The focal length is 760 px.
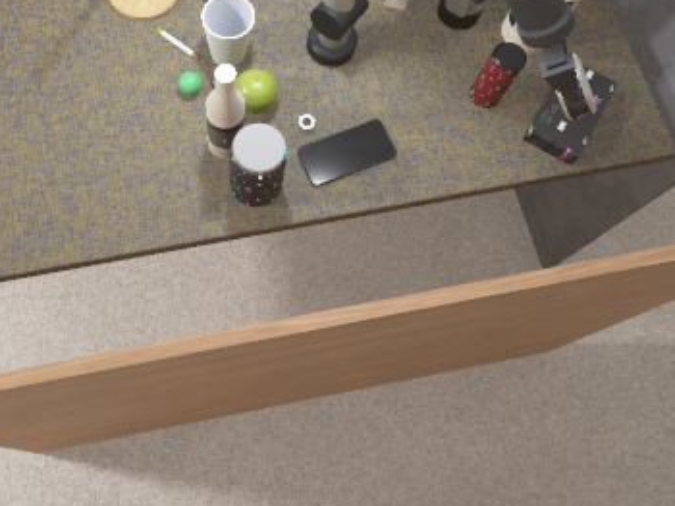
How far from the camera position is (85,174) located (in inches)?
47.75

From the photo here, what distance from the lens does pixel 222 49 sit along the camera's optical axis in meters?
1.232

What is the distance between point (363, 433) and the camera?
191.3 cm

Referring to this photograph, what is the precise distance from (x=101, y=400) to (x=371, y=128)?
61.9 cm

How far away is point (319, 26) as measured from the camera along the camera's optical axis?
124.0 cm

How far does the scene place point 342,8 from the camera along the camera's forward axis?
1195mm

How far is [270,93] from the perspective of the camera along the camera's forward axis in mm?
1236

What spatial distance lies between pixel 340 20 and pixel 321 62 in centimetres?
12.8

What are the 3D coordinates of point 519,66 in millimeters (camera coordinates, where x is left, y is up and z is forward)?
(-281, 292, 1221)

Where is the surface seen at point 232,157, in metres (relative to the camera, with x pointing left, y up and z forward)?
(0.156, 0.141, 1.118)

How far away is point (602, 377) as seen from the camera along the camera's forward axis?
203.6 centimetres

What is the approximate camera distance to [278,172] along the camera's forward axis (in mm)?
1125
